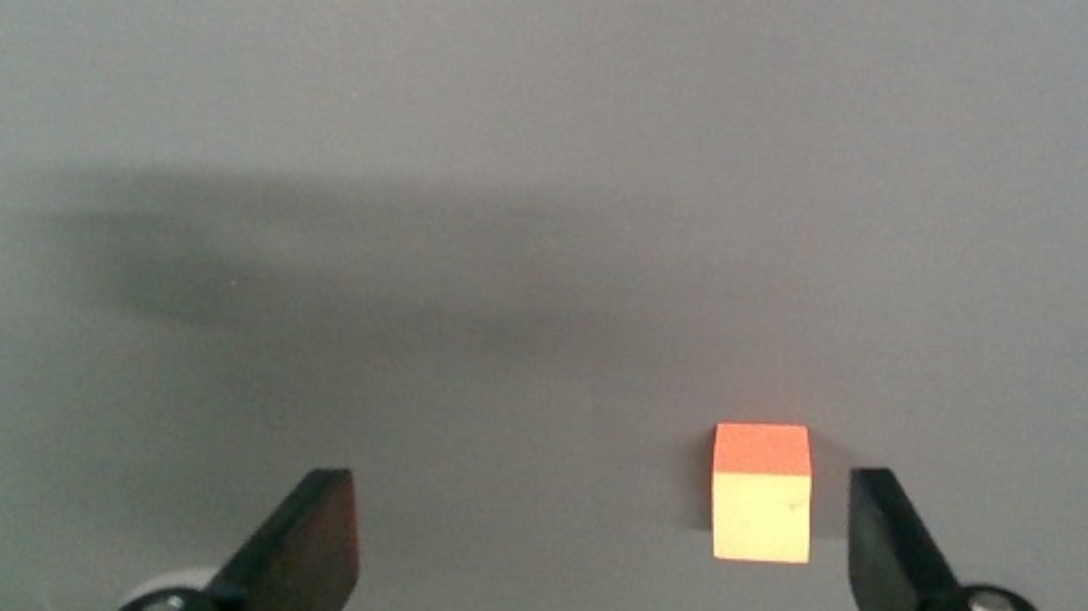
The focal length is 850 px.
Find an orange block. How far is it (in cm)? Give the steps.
Pixel: (758, 459)
Opposite edges: (761, 425), (761, 559)
Size in pixels = 559 - 425 = 134 px
Actual size ~ 8.4 cm
Depth = focal length * actual size / size in pixels = 850 * 8.4 / 134 = 53.3 cm
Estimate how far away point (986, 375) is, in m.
0.541
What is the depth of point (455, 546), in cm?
63.0
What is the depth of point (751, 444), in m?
0.554
